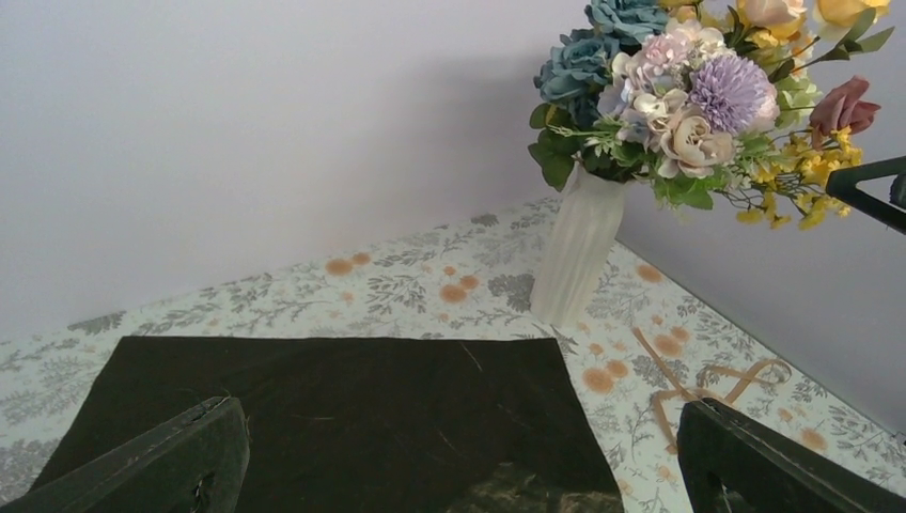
Prompt: distance from camera to the vase at pixel (590, 216)? (in mm) Digits only.
Response: 562

Prompt: distance from camera to the tan ribbon at pixel (747, 376)? (in mm) Digits only.
Response: 651

Prompt: distance from camera to the blue bloom at pixel (630, 20)? (in mm) Digits only.
Response: 418

Prompt: What's the vase at pixel (590, 216)'s width? (in mm) Digits only.
Response: 78

Prompt: Distance between the blue bloom at pixel (630, 20) and the tan ribbon at pixel (747, 376) please
(in mm) Digits only.
Response: 519

